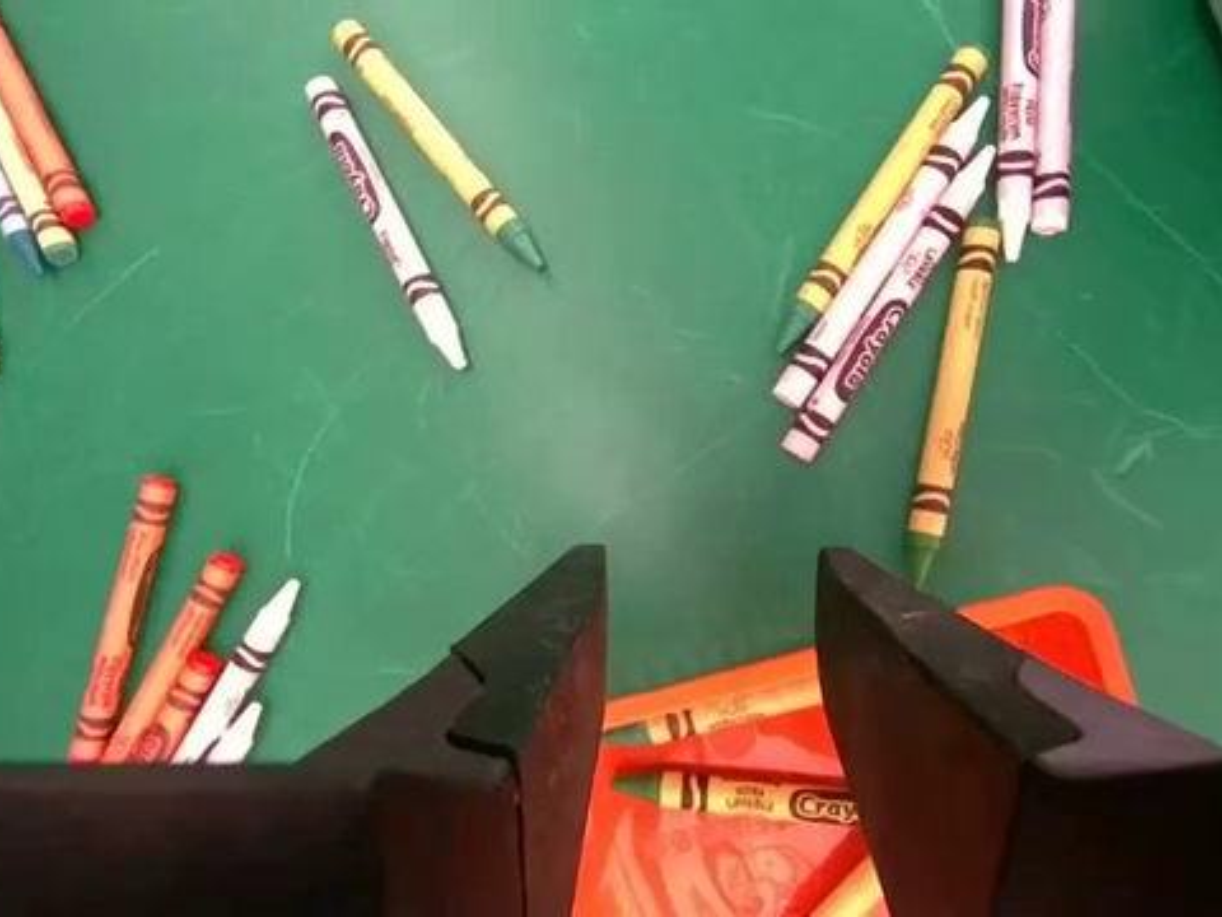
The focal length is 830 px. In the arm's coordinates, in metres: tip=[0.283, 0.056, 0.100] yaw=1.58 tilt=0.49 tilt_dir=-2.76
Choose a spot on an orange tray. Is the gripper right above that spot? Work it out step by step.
Orange tray: at (706, 867)
Going straight down, the gripper lands at: (770, 563)
Error right in the picture ≈ -0.017 m
Error up in the picture ≈ -0.076 m
Picture right, in the arm's axes = (cos(yaw), sin(yaw)) = (cos(1.58), sin(1.58)) = (-0.009, 1.000)
Picture up, in the arm's axes = (-sin(yaw), cos(yaw)) = (-1.000, -0.009)
Move = error right · picture right + error up · picture up = -0.017 · (-0.009, 1.000) + (-0.076) · (-1.000, -0.009) = (0.076, -0.016) m
Target = tip + move = (0.283, 0.056) + (0.076, -0.016) = (0.359, 0.040) m
Distance to move = √(0.076² + (-0.016)²) = 0.078 m
Lined up (within 0.02 m)? 0.078 ≥ 0.02, so no
